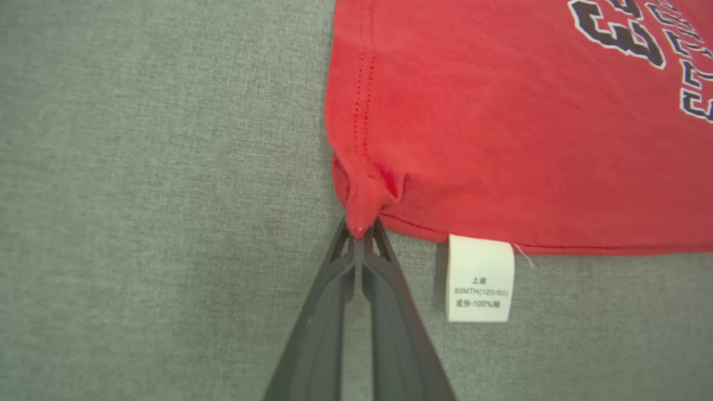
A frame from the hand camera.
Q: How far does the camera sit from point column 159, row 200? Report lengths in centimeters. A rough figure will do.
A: 9
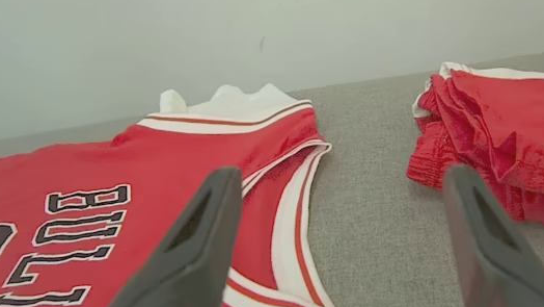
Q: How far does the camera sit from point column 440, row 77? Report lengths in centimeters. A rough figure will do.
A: 34
